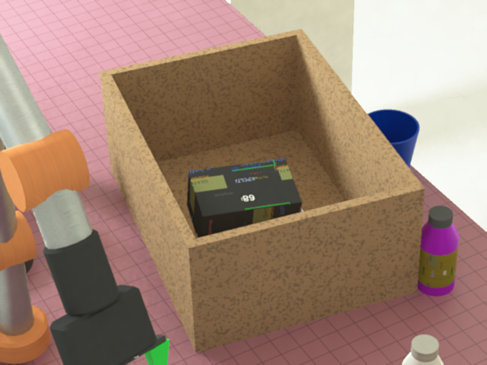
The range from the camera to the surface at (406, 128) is 184 centimetres.
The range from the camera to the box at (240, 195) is 161 centimetres.
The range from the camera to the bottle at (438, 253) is 162 centimetres.
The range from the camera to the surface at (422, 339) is 143 centimetres.
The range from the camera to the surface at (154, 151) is 188 centimetres.
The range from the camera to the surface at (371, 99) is 339 centimetres.
